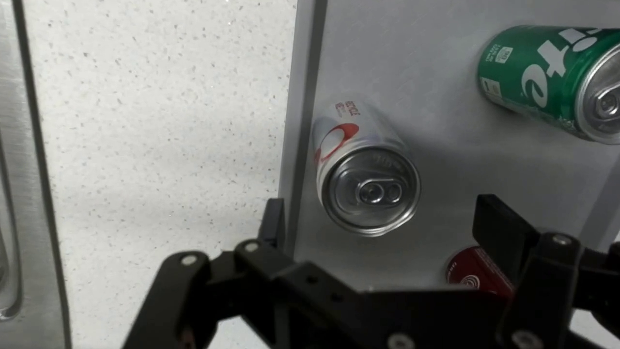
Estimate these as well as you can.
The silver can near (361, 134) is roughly 5.1cm across.
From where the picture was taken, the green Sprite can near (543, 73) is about 19.4cm away.
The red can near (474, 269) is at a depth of 30.5cm.
